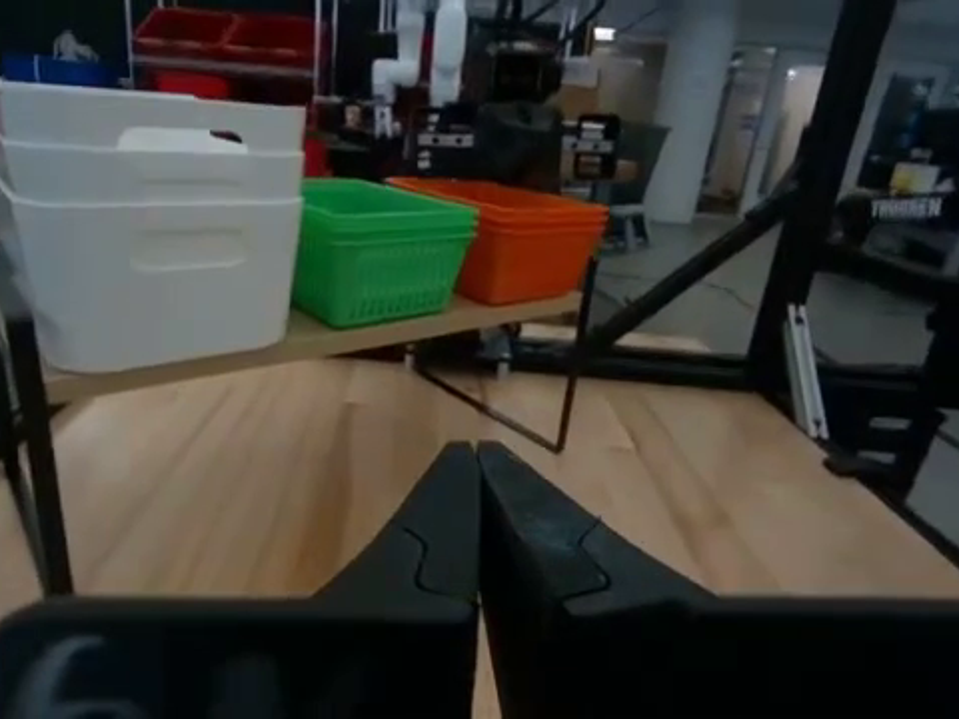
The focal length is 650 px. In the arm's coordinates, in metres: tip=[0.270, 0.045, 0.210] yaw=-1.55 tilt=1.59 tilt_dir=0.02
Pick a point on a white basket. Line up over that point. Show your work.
White basket: at (152, 280)
Spot straight below the gripper: below the image
Offset right in the image ~ -0.143 m
Offset up in the image ~ 0.214 m
Image right, in the arm's axes = (cos(yaw), sin(yaw)) = (cos(-1.55), sin(-1.55)) = (0.021, -1.000)
Image up, in the arm's axes = (-sin(yaw), cos(yaw)) = (1.000, 0.021)
Move = offset right * image right + offset up * image up = -0.143 * (0.021, -1.000) + 0.214 * (1.000, 0.021) = (0.211, 0.147) m
Target = tip + move = (0.270, 0.045) + (0.211, 0.147) = (0.481, 0.192) m
Length of the move = sqrt(0.211**2 + 0.147**2) = 0.257 m
Lined up to begin with (within 0.02 m)? 0.257 >= 0.02, so no
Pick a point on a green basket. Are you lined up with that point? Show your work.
Green basket: at (374, 276)
Spot straight below the gripper: below the image
Offset right in the image ~ -0.040 m
Offset up in the image ~ 0.297 m
Image right, in the arm's axes = (cos(yaw), sin(yaw)) = (cos(-1.55), sin(-1.55)) = (0.021, -1.000)
Image up, in the arm's axes = (-sin(yaw), cos(yaw)) = (1.000, 0.021)
Move = offset right * image right + offset up * image up = -0.040 * (0.021, -1.000) + 0.297 * (1.000, 0.021) = (0.296, 0.046) m
Target = tip + move = (0.270, 0.045) + (0.296, 0.046) = (0.566, 0.091) m
Length of the move = sqrt(0.296**2 + 0.046**2) = 0.300 m
Lined up (within 0.02 m)? 0.300 >= 0.02, so no
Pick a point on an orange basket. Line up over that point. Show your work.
Orange basket: at (540, 232)
Spot straight below the gripper: below the image
Offset right in the image ~ 0.072 m
Offset up in the image ~ 0.367 m
Image right, in the arm's axes = (cos(yaw), sin(yaw)) = (cos(-1.55), sin(-1.55)) = (0.021, -1.000)
Image up, in the arm's axes = (-sin(yaw), cos(yaw)) = (1.000, 0.021)
Move = offset right * image right + offset up * image up = 0.072 * (0.021, -1.000) + 0.367 * (1.000, 0.021) = (0.369, -0.064) m
Target = tip + move = (0.270, 0.045) + (0.369, -0.064) = (0.639, -0.019) m
Length of the move = sqrt(0.369**2 + (-0.064)**2) = 0.375 m
Lined up to begin with (within 0.02 m)? 0.375 >= 0.02, so no
